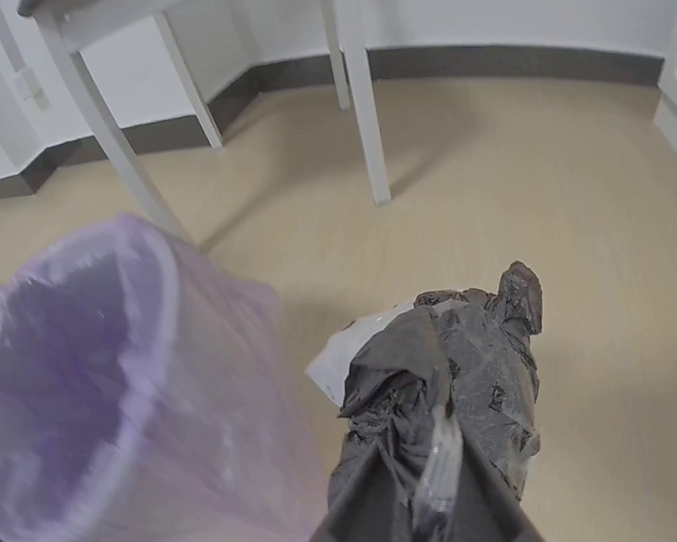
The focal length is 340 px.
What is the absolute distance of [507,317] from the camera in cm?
10.0

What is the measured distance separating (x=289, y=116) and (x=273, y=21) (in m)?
0.278

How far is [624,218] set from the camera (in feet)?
1.280

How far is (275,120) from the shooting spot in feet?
2.693

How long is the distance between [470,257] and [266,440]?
35.3cm

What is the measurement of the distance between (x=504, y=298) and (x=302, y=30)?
950mm

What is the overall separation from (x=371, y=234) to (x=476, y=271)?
0.166m

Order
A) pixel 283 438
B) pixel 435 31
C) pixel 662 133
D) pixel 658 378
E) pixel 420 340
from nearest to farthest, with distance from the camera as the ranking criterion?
pixel 420 340, pixel 283 438, pixel 658 378, pixel 662 133, pixel 435 31

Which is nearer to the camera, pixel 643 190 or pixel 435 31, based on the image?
pixel 643 190

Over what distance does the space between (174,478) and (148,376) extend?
0.152ft

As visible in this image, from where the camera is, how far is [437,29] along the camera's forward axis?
0.695 metres

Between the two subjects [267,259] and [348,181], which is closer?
[267,259]

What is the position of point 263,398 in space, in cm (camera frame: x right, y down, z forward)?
(-4.3, 6.9, 18.5)

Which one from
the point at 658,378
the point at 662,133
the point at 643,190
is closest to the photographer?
the point at 658,378

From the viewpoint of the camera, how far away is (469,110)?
66.3cm

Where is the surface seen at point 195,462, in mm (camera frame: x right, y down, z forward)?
(-68, 86, 144)

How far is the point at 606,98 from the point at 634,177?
1.088 ft

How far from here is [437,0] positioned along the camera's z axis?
2.096 feet

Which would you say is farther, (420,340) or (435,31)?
(435,31)

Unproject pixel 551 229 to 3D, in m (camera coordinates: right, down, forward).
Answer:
(0.303, -0.058, 0.420)

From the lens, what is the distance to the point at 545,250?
40.3cm

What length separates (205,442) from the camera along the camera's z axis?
0.149 meters

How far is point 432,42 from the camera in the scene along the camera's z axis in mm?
725
